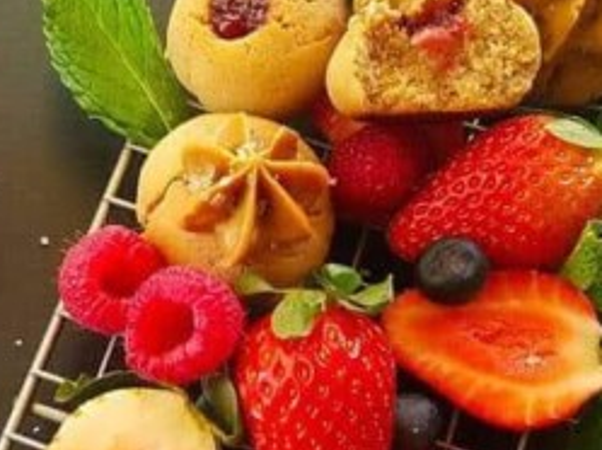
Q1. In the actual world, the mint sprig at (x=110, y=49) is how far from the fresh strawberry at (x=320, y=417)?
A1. Estimated: 8.9 cm.

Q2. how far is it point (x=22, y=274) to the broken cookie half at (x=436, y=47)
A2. Somewhere around 9.5 cm.

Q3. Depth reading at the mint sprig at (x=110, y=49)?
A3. About 46.9 cm.

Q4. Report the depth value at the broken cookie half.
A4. About 43.6 cm.

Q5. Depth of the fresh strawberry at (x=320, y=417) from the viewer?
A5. 42.5 cm or so.

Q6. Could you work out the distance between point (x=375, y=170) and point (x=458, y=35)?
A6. 3.0 cm

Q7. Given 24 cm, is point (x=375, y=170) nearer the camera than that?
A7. no

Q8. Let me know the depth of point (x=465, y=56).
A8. Roughly 43.8 cm.

